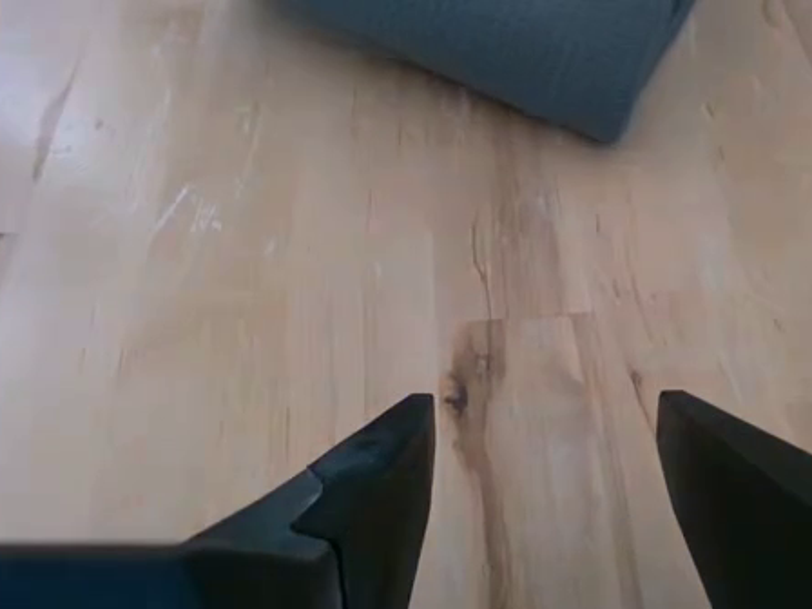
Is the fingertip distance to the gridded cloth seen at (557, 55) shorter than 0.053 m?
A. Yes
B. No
B.
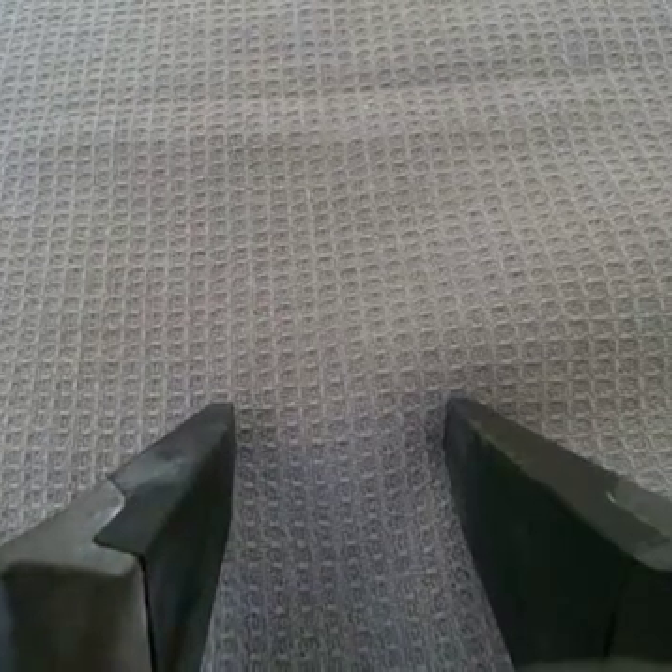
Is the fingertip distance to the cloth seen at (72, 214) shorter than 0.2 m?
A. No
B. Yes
B.
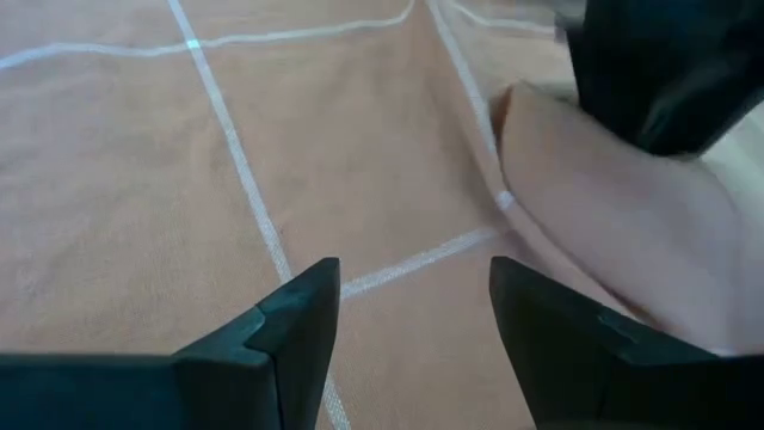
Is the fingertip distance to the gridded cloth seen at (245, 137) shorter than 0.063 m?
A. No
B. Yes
A.
